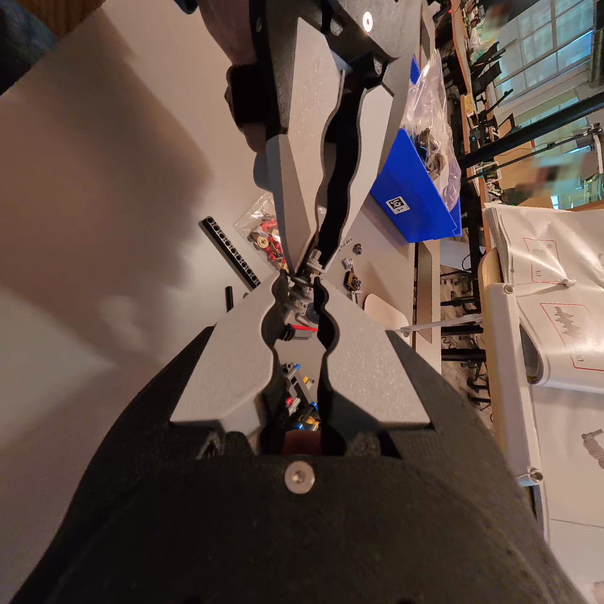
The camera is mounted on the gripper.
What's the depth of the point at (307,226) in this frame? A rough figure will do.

I'd estimate 12 centimeters.

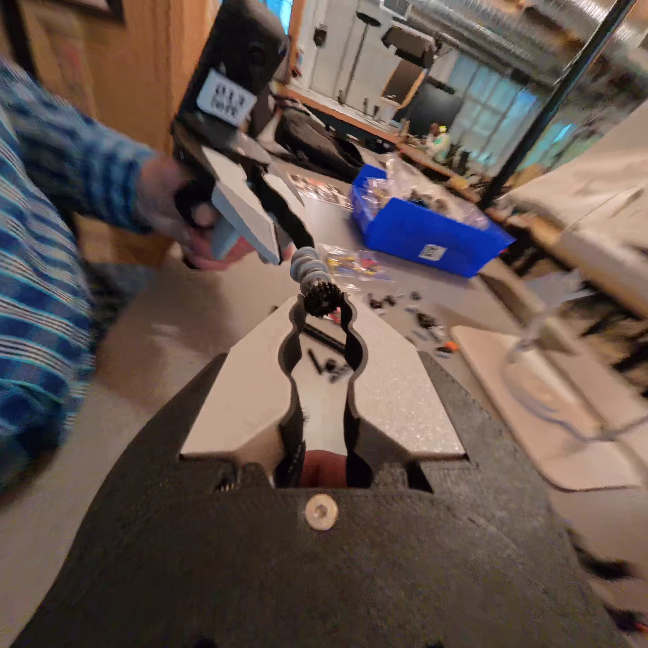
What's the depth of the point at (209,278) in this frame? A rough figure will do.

I'd estimate 31 centimeters.

